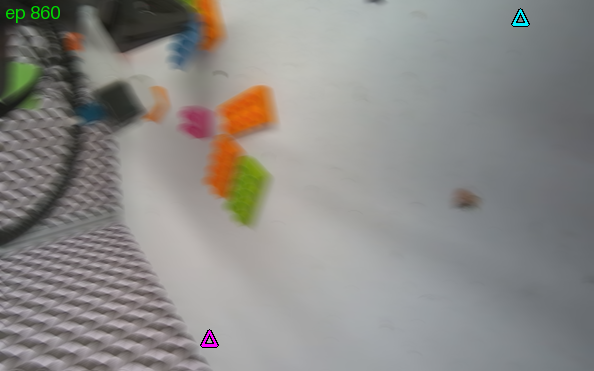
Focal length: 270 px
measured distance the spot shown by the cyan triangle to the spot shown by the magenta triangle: 46 cm
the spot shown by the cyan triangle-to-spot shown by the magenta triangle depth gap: 29 cm
